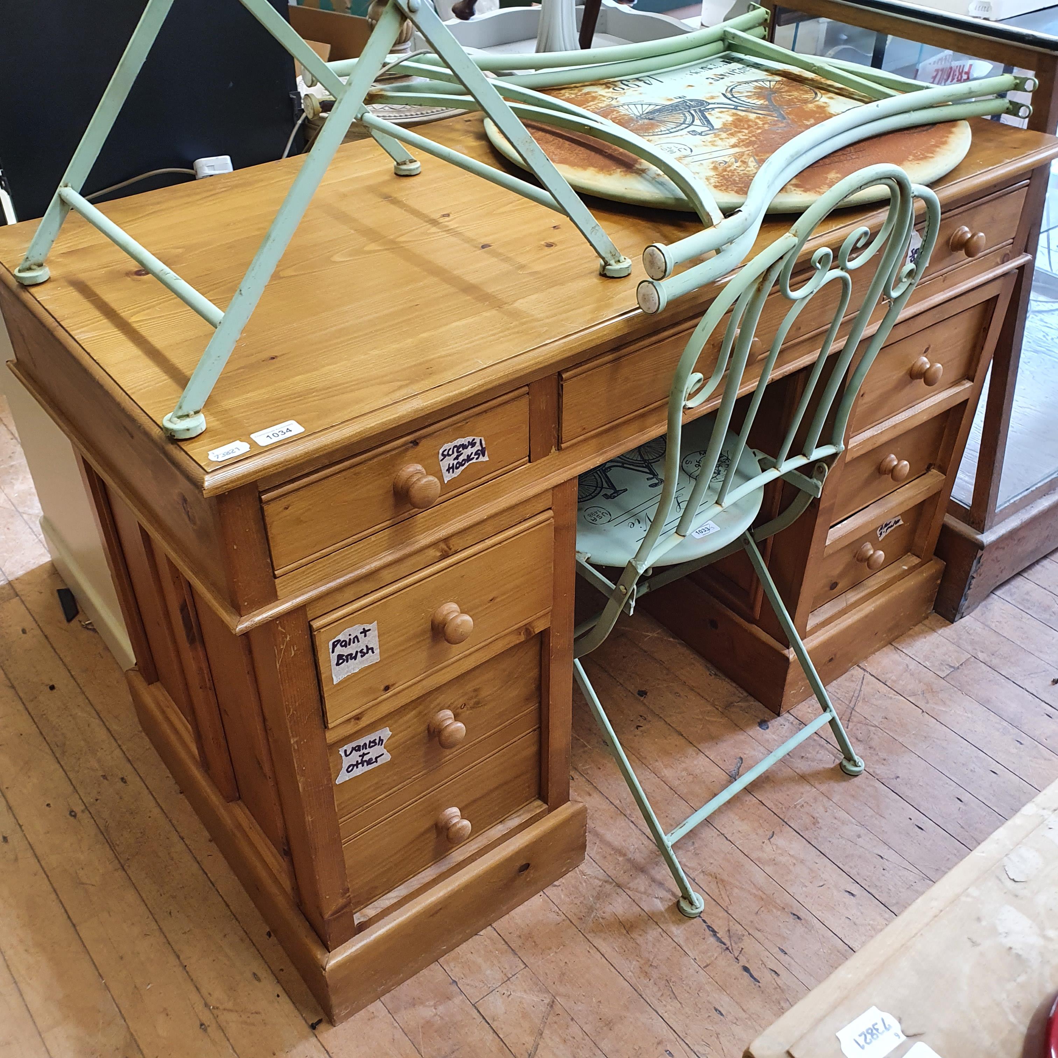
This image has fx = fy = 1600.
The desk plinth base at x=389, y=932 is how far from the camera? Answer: 1.91 m.
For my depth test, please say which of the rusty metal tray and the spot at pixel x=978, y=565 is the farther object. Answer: The spot at pixel x=978, y=565.
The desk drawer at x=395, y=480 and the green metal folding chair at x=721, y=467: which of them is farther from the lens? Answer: The green metal folding chair.
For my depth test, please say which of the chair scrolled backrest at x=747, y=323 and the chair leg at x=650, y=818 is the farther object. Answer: The chair leg.
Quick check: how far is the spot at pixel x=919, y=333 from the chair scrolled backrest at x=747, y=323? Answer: 0.52 m.
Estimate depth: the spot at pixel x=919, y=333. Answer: 2.09 m.
